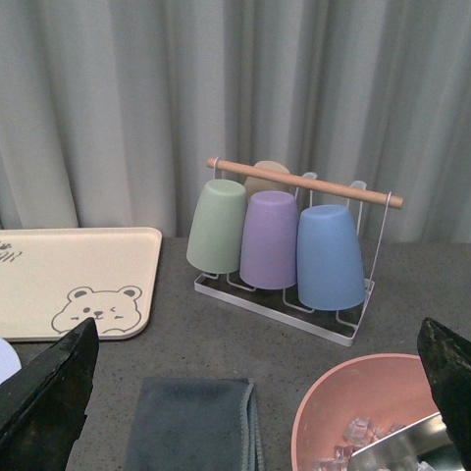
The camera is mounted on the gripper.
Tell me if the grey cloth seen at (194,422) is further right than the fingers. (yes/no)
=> no
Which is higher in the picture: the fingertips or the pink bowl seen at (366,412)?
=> In the picture, the fingertips appear higher than the pink bowl seen at (366,412).
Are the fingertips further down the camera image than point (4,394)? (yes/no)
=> No.
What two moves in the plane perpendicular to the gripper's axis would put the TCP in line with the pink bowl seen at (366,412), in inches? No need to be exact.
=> Aligning the claw with the pink bowl seen at (366,412) in the gripper's own frame takes 5 inches to the right and 9 inches down.
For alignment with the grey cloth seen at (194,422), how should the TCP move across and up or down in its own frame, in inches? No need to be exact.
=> It's 1 inch to the left and 11 inches down in the gripper's frame.
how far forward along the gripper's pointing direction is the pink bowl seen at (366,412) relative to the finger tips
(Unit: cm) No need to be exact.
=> Still 15 centimetres.
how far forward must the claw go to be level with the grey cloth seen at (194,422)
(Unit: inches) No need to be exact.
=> 6 inches.
